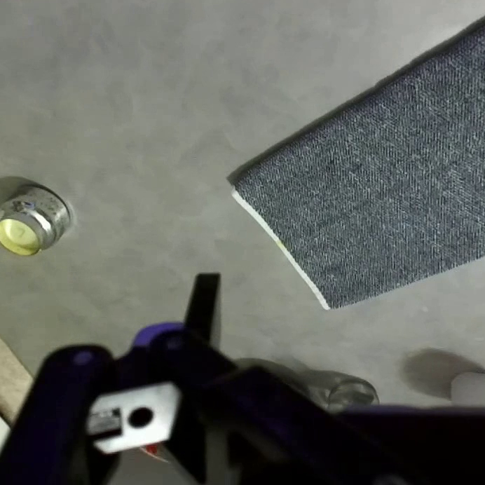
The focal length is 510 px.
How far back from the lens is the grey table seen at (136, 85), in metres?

That's 0.558 metres.

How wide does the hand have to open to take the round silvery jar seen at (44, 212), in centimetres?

About 9.4 centimetres across.

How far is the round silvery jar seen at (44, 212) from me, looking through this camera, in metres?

Its depth is about 0.623 metres.

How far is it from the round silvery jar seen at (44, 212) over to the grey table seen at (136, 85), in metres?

About 0.197 metres, straight-line.

